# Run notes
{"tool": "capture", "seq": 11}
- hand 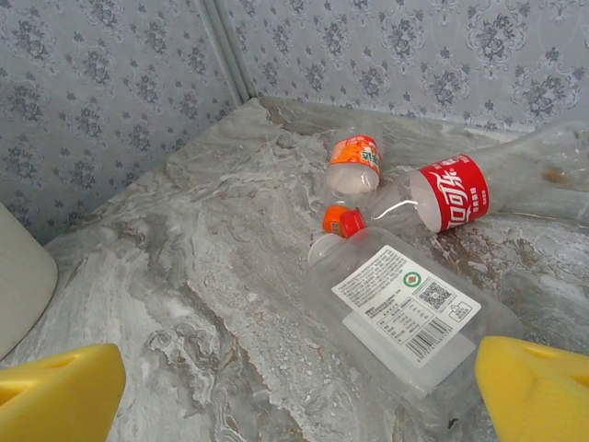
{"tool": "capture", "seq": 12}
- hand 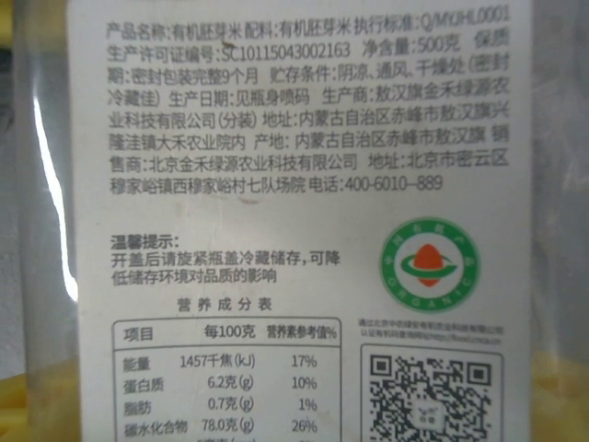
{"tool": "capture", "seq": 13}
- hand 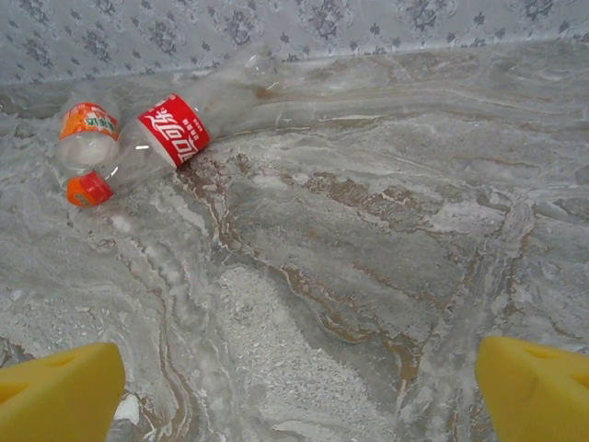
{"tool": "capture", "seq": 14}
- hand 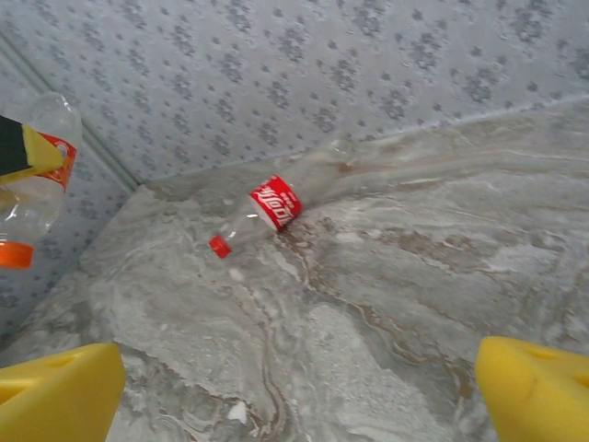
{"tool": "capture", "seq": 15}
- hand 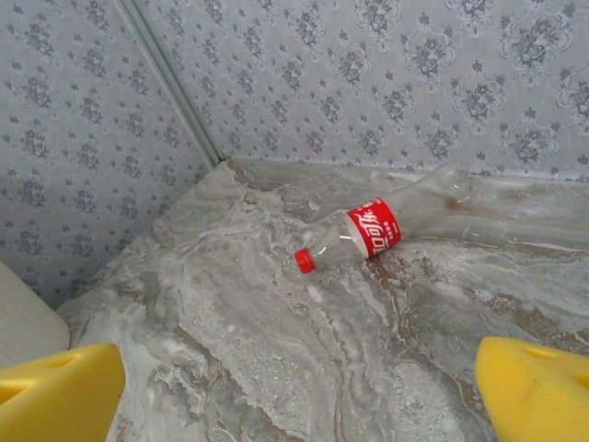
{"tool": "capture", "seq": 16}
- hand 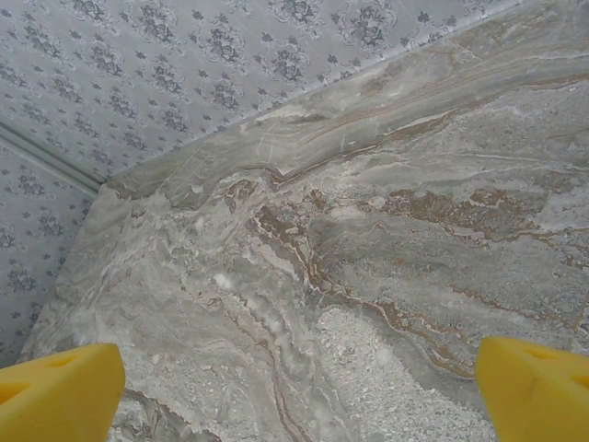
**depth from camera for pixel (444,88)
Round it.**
~35 cm.

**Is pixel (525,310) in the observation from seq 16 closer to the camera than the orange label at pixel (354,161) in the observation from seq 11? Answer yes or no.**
Yes.

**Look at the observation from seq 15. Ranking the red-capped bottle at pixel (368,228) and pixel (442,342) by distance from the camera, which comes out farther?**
The red-capped bottle at pixel (368,228).

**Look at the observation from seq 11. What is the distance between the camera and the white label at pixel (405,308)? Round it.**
~24 cm.

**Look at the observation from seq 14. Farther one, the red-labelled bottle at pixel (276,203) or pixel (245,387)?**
The red-labelled bottle at pixel (276,203).

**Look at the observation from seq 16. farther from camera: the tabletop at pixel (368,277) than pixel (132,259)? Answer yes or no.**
No.

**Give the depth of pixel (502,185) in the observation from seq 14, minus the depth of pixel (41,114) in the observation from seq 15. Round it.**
-23 cm.

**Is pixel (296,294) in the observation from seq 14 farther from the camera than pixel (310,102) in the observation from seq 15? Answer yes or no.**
No.

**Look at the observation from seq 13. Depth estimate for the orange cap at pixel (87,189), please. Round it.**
~34 cm.

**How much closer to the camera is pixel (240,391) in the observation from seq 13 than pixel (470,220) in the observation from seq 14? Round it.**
12 cm.

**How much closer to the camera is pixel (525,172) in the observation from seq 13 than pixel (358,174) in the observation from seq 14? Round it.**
21 cm.

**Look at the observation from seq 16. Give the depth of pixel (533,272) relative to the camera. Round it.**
~23 cm.

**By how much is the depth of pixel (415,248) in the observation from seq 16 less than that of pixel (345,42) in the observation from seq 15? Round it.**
22 cm.

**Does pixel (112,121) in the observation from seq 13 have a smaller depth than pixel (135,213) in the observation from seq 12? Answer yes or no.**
No.

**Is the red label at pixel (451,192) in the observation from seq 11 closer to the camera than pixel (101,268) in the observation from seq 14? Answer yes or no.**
Yes.

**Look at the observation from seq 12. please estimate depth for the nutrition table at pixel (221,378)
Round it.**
~6 cm.

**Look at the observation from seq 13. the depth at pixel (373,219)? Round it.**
~30 cm.

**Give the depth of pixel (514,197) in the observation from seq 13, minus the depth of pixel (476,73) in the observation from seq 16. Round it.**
-5 cm.

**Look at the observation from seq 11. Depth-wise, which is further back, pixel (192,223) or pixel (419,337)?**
Pixel (192,223).

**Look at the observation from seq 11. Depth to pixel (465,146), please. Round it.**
~43 cm.

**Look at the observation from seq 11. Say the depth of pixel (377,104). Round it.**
~57 cm.

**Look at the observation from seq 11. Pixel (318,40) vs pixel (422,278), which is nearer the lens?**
Pixel (422,278).

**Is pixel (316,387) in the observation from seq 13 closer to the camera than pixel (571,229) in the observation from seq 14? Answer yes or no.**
Yes.

